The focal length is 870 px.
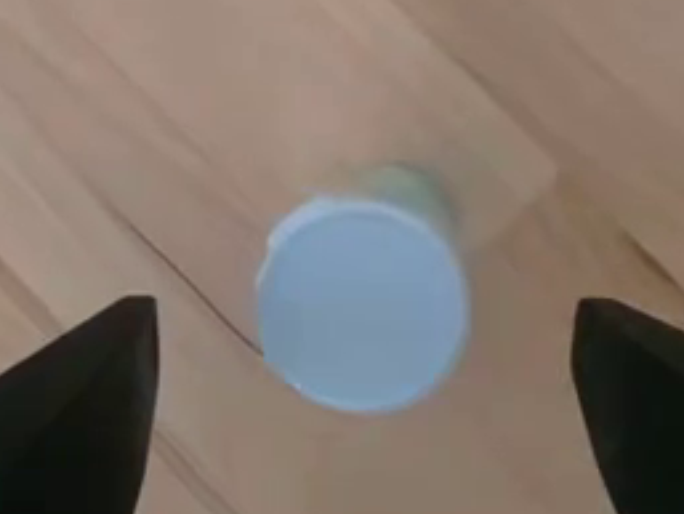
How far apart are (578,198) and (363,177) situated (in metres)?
0.040

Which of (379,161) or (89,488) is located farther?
(379,161)

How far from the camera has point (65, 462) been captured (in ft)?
0.243

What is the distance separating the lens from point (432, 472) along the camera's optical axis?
0.582 ft

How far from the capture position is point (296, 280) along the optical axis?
0.352 ft

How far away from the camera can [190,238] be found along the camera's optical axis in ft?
0.566

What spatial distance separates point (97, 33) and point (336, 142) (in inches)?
2.06

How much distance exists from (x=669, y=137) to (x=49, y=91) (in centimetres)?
11.9

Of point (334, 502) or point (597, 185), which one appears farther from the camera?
point (334, 502)

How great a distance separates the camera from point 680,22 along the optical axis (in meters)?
0.153

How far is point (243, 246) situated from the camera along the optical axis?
0.563ft

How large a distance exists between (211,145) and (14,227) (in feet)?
0.151

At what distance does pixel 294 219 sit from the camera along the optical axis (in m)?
0.108

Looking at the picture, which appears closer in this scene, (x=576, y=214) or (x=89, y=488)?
(x=89, y=488)

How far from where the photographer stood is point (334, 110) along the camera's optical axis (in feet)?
0.537

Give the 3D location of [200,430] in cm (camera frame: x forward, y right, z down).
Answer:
(18.1, -2.9, 3.6)

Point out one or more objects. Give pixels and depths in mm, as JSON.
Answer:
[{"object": "small pale-green white-capped medicine bottle", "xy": [363, 299], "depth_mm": 107}]

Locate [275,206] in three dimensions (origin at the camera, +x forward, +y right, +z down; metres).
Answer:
(0.169, -0.013, -0.010)
